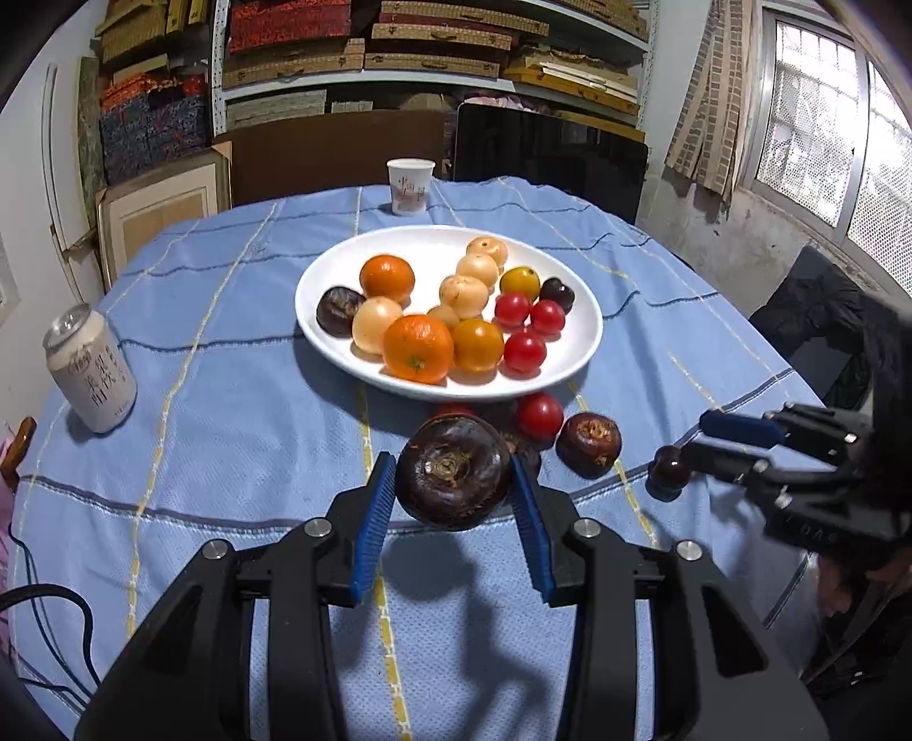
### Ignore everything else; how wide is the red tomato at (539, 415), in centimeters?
2.9cm.

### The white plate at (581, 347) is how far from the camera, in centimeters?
25.4cm.

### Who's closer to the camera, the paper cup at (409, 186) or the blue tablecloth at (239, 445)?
The blue tablecloth.

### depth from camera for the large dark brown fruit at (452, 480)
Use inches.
4.4in.

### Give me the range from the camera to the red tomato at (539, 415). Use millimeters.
207mm.

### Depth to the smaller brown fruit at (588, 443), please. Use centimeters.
19.9cm.

